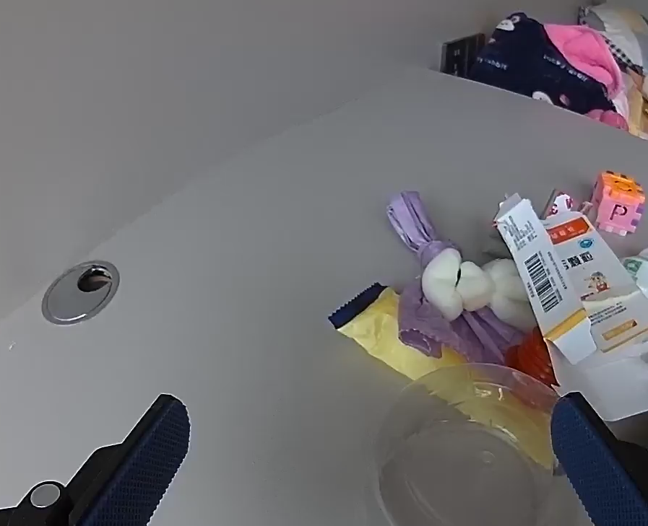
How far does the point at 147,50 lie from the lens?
29.0 centimetres

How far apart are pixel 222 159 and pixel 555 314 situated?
0.32 metres

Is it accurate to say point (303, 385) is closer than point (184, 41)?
Yes

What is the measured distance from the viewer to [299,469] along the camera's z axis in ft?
0.63

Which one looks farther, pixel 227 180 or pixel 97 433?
pixel 227 180

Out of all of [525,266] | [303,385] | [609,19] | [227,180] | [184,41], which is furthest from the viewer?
[609,19]

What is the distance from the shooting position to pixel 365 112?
498 millimetres

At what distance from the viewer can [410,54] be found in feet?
1.92

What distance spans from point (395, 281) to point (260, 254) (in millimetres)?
96

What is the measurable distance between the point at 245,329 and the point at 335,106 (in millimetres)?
335

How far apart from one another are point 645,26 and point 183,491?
2379 mm

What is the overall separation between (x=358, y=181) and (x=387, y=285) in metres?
0.13

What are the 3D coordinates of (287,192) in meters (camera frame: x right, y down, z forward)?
(-0.031, -0.059, 0.371)

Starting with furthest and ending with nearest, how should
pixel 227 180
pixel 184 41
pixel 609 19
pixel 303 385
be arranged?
pixel 609 19
pixel 227 180
pixel 184 41
pixel 303 385

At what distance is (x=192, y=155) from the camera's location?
1.222ft

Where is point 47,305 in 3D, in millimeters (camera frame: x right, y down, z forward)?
(-203, 28, 280)

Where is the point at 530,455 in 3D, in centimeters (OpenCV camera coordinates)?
(9.8, 9.3, 18.4)

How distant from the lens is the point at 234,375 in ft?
0.77

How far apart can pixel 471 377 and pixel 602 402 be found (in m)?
0.07

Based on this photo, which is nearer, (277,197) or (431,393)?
(431,393)

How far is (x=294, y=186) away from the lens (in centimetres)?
37.8

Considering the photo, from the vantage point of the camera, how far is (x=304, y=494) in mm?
183

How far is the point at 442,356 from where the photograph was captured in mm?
200
